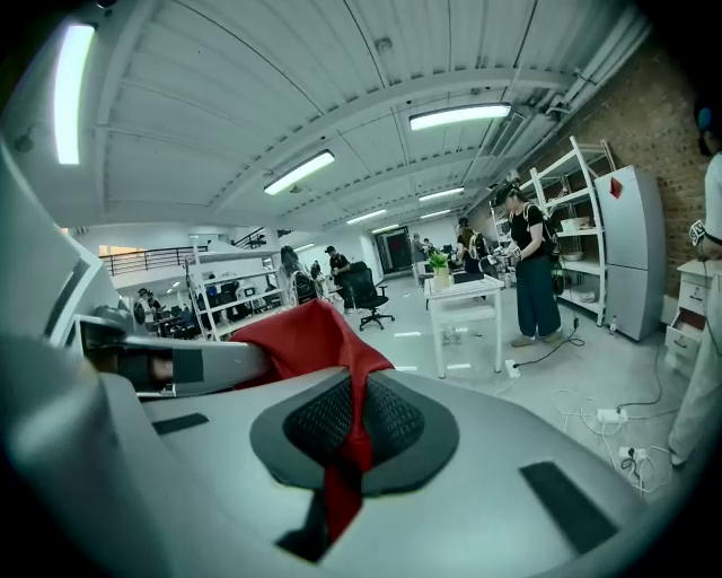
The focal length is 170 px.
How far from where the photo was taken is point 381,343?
7.220 ft

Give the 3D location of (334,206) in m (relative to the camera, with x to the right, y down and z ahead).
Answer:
(-0.737, -2.078, 4.112)

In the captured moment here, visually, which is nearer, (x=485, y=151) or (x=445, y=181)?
(x=485, y=151)

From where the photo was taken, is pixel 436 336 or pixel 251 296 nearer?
pixel 436 336

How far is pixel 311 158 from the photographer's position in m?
1.672

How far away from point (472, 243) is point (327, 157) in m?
2.211

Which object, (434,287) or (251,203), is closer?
(434,287)

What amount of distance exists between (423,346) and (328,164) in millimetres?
2965

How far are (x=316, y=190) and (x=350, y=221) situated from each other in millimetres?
1711

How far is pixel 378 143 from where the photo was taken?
2.064 metres

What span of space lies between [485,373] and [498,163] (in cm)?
415.7

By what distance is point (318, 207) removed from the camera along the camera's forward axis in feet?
11.906

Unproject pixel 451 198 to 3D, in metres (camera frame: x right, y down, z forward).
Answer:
(2.592, -2.595, 4.336)

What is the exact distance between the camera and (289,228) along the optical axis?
4.139 metres

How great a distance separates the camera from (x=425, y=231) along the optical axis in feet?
16.080

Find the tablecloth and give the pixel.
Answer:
(311,338)

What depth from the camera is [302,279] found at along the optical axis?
175.2cm

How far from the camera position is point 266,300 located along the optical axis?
3715 millimetres
